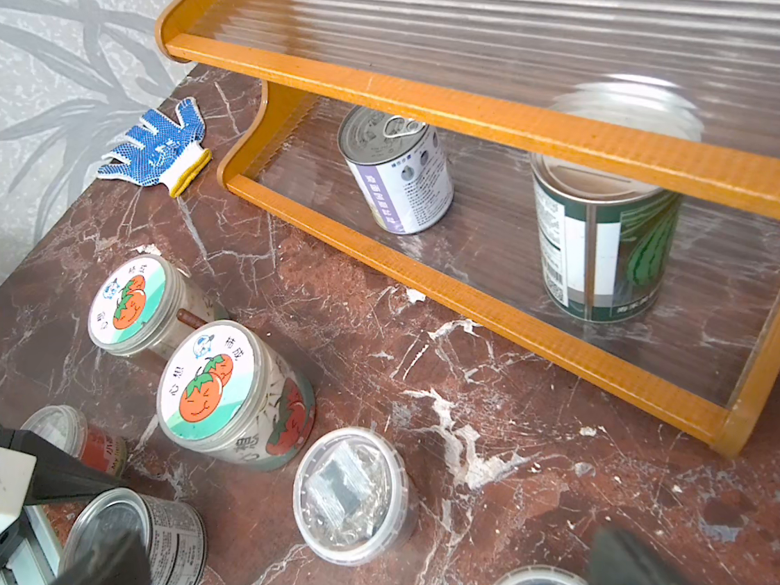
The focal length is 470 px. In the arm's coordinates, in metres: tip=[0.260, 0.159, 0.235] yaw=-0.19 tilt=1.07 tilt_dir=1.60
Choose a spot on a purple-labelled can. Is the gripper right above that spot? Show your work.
Purple-labelled can: pixel (392, 151)
Spot straight below the gripper: (493, 581)
Offset right in the image ≈ -0.034 m
Offset up in the image ≈ 0.250 m
Image right, in the arm's axes = (cos(yaw), sin(yaw)) = (cos(-0.19), sin(-0.19)) = (0.982, -0.189)
Image up, in the arm's axes = (-sin(yaw), cos(yaw)) = (0.189, 0.982)
Move = offset right · image right + offset up · image up = -0.034 · (0.982, -0.189) + 0.250 · (0.189, 0.982) = (0.014, 0.252) m
Goal = tip + move = (0.260, 0.159) + (0.014, 0.252) = (0.274, 0.411) m
Length of the move = √(0.014² + 0.252²) = 0.252 m
Lined up (within 0.02 m)? 0.252 ≥ 0.02, so no
